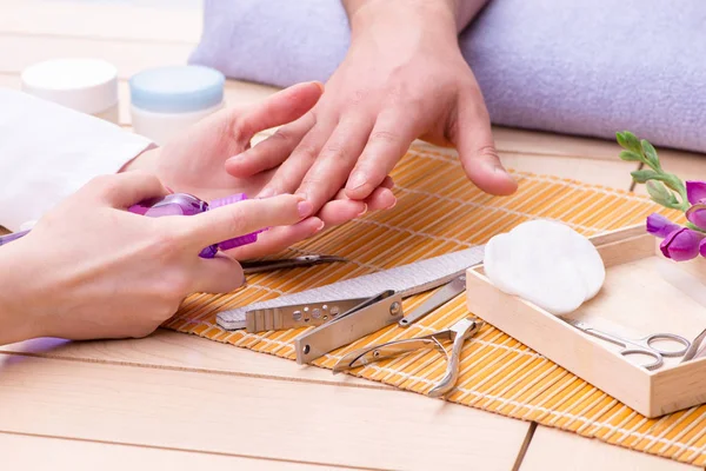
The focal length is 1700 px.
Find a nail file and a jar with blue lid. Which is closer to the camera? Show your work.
Nail file: at (370, 285), depth ≈ 91.4 cm
Jar with blue lid: at (173, 99), depth ≈ 111.1 cm
Comparison: 91.4 < 111.1
Closer: nail file
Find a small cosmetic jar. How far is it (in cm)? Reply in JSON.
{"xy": [75, 85], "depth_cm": 112.6}
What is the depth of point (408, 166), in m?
1.089
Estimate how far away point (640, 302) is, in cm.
87.9
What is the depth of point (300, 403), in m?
0.832
